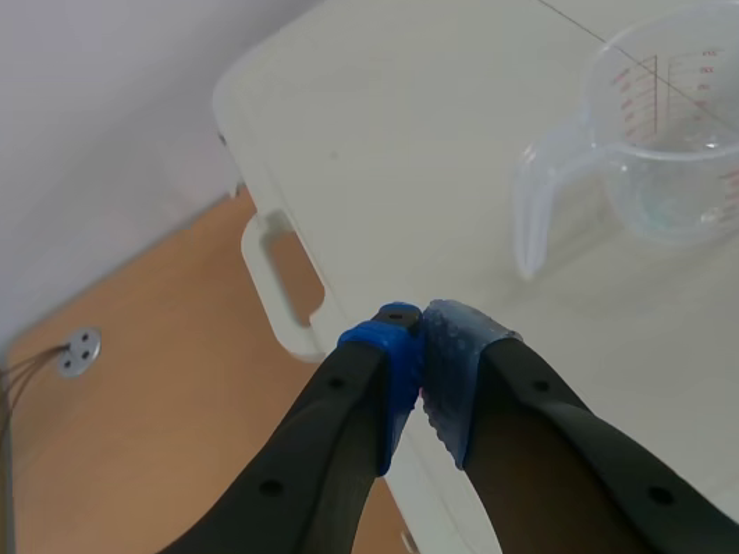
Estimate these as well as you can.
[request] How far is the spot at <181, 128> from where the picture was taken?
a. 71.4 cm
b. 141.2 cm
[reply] a
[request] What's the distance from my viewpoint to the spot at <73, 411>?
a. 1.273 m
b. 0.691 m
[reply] b
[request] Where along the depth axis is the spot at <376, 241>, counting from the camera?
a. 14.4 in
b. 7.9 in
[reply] a
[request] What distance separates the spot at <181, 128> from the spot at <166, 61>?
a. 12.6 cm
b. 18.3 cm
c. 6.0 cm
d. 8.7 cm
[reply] d
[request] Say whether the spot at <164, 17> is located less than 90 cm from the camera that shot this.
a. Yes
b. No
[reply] a
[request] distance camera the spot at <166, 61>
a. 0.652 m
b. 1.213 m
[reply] a
